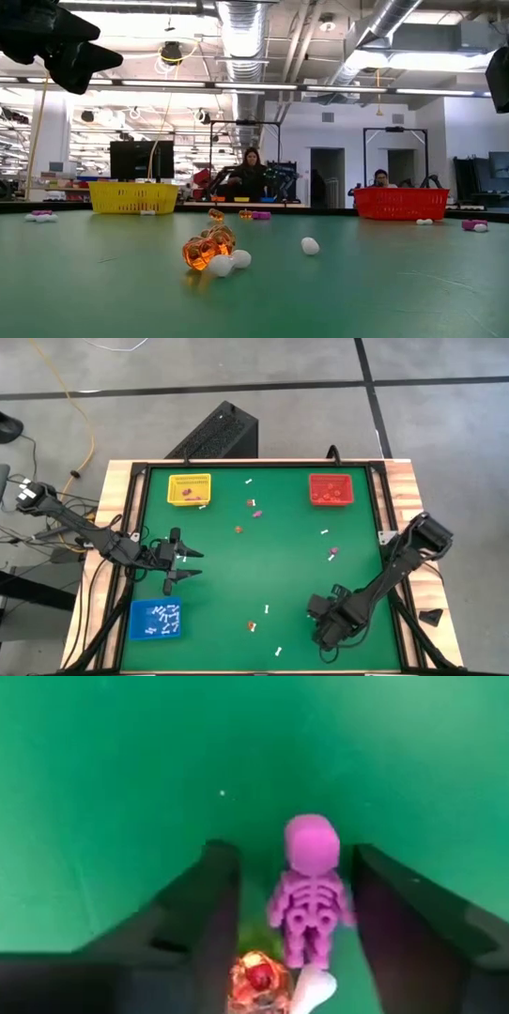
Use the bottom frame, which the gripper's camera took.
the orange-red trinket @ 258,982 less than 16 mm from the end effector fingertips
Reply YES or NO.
NO
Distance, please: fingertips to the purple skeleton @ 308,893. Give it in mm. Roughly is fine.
~16 mm
